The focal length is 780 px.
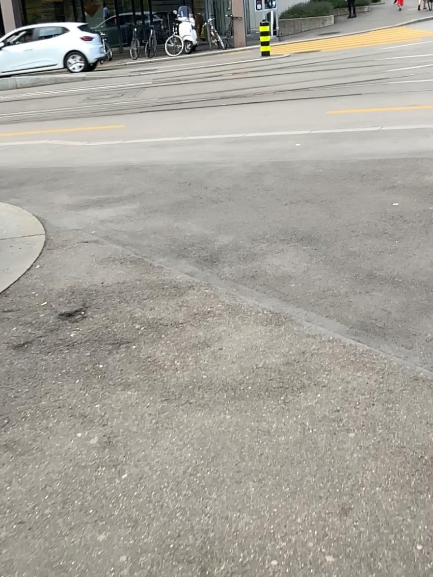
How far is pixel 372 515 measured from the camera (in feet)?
7.77

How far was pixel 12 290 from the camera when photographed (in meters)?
4.53

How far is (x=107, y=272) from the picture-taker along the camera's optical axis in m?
4.72

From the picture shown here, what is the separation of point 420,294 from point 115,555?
229 centimetres

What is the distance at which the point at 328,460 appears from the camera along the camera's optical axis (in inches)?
105

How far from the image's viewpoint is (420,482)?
250 cm

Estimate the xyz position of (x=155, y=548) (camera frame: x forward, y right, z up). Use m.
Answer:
(2.31, -0.18, -0.76)

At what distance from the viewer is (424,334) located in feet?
11.6

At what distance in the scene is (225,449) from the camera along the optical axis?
2.79 meters

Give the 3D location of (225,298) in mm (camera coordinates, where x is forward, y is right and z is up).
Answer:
(4186, 49, -52)

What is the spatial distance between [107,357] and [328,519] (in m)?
1.53

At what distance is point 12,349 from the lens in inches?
148

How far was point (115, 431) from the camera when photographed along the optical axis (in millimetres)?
2969

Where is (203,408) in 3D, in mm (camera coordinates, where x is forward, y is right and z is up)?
(3078, -51, -470)
